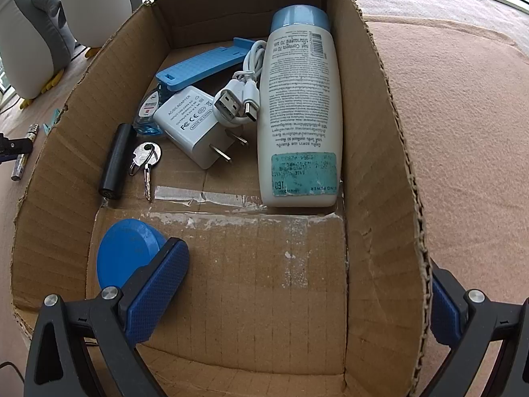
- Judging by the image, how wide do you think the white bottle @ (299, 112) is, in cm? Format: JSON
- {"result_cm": 3.7}
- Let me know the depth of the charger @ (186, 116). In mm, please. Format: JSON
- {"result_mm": 116}
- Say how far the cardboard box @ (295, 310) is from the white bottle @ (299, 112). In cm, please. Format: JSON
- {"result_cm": 8.1}
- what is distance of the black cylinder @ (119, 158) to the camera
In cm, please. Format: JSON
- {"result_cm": 11.9}
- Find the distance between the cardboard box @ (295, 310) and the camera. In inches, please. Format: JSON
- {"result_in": 3.4}
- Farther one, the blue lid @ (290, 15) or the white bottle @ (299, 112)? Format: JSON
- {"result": "blue lid"}
